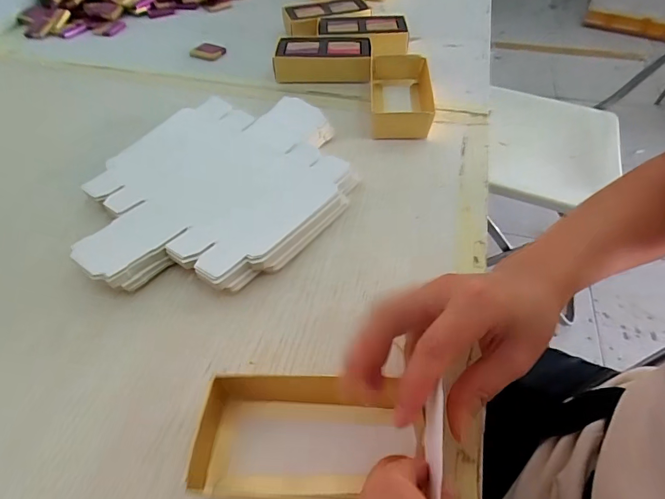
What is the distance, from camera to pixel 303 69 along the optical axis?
47.4 centimetres

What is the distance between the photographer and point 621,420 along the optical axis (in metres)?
0.282

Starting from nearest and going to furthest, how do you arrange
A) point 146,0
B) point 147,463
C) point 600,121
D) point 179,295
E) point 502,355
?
point 502,355, point 147,463, point 179,295, point 146,0, point 600,121

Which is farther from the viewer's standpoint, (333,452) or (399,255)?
(399,255)

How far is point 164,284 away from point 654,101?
2207 millimetres

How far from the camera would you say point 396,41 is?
1.676ft

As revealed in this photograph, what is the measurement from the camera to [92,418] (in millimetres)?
245

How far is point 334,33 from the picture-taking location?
503mm

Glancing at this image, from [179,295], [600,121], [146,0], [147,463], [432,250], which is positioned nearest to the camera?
[147,463]

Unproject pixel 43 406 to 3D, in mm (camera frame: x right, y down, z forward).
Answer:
(-180, 98, 251)

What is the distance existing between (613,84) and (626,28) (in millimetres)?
447

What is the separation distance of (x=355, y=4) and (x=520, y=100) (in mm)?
554

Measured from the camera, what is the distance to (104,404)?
0.822ft

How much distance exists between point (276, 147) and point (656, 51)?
2.400 meters

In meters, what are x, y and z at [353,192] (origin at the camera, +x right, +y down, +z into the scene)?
(0.019, -0.052, 0.362)

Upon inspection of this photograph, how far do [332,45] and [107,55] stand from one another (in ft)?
1.036

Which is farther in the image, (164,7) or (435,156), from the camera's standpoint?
(164,7)

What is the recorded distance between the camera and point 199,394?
25.0 cm

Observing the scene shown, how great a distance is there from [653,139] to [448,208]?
1.791 metres

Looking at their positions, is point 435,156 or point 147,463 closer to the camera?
point 147,463

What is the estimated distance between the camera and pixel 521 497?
317 mm

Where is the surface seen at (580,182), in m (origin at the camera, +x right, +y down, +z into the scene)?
(0.552, -0.150, 0.896)

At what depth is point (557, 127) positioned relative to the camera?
3.048 feet
